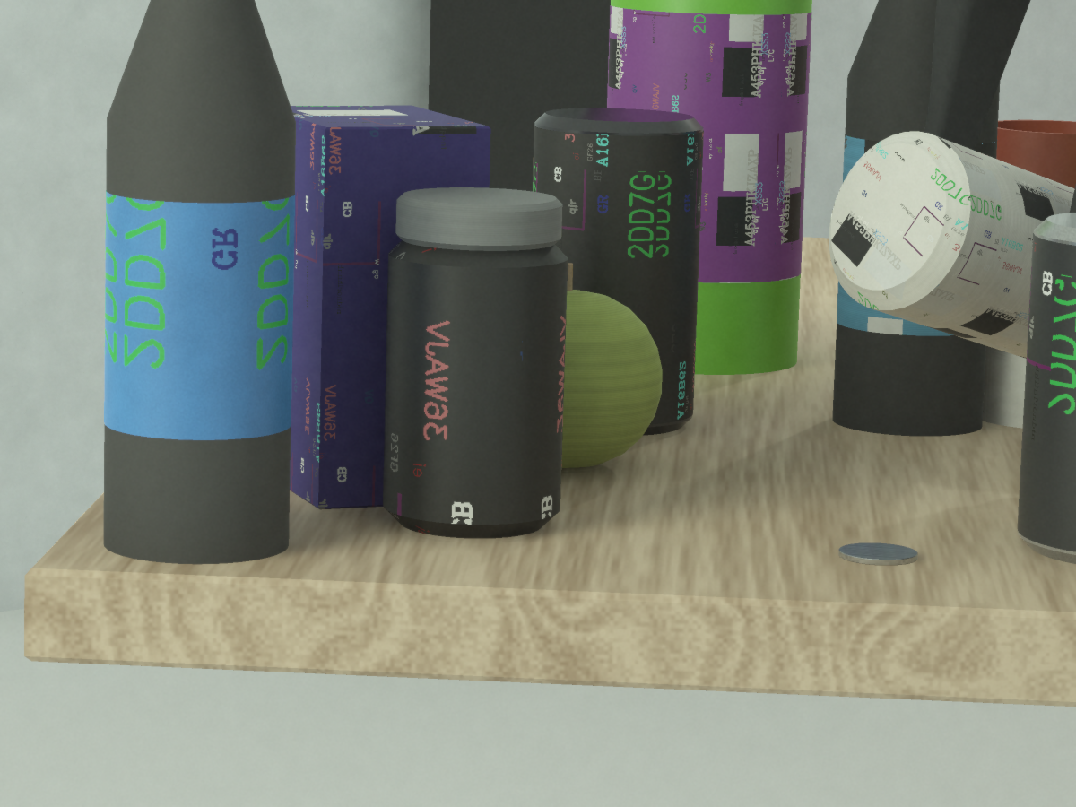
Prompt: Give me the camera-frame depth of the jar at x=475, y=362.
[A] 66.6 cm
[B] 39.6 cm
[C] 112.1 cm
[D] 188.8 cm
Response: [C]

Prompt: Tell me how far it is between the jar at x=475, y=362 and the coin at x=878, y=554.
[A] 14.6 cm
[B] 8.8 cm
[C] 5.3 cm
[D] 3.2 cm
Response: [A]

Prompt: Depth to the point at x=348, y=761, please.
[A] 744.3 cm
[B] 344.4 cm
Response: [B]

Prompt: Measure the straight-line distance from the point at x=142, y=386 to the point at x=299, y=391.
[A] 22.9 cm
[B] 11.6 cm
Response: [B]

